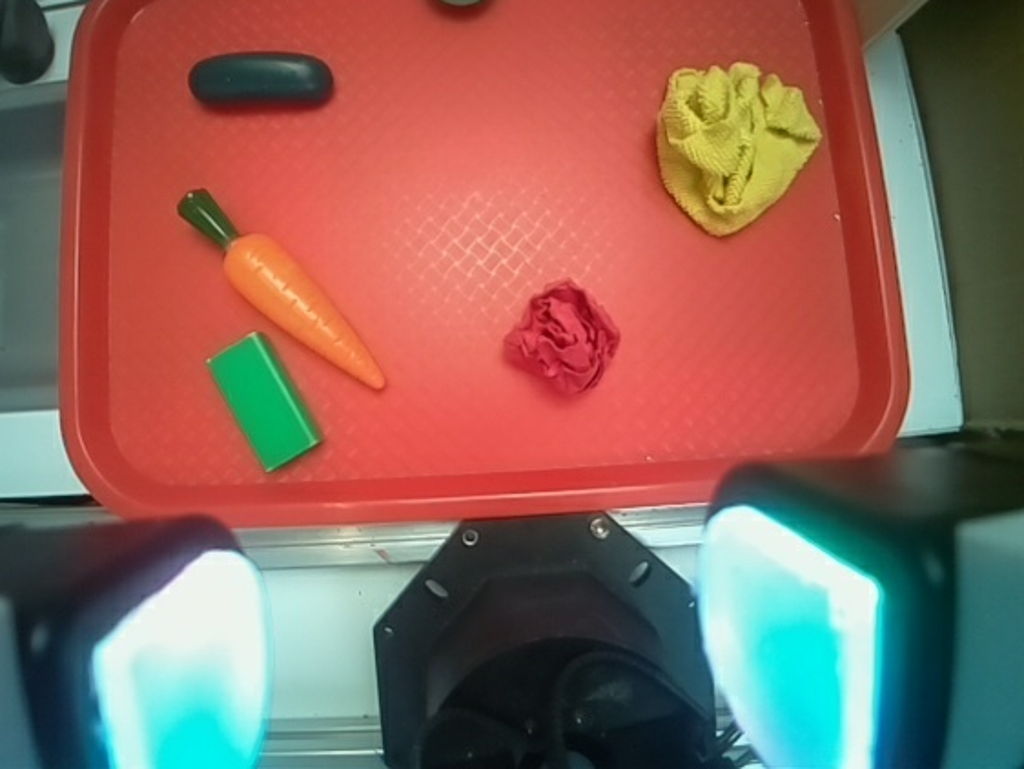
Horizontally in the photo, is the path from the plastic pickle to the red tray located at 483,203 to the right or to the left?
Right
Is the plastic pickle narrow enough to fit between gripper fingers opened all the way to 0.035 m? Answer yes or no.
Yes
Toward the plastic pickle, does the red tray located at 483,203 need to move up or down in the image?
Up
